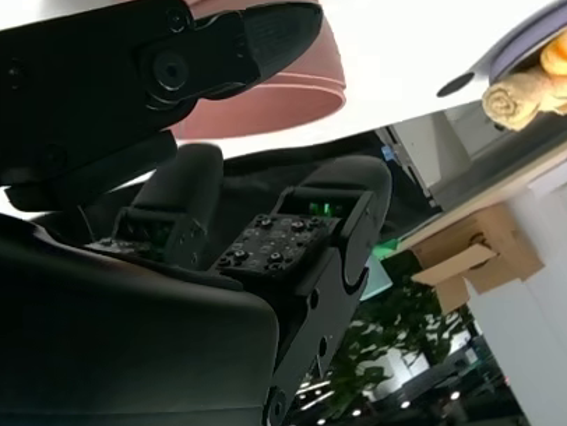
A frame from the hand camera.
Q1. What's the depth of pixel [497, 3] in this frame (mm)?
A1. 556

Q2. How far back from the lens is pixel [187, 324] (mm)?
A2. 75

Q3. is pixel [236, 423] more distant from the lens than pixel [500, 284]
A3. nope

Q4. Can you tell how far pixel [197, 354] is from the camera (mm)?
A4. 77

Q5. Hey, which is nearer the camera, pixel [531, 280] or pixel [173, 412]?
A5. pixel [173, 412]

Q6. How much is the distance from pixel [531, 280] to pixel [173, 412] (mm)?
A6. 2491

Q7. How far do you reckon pixel [500, 284] is from pixel [236, 423] (mm)?
A7. 2464

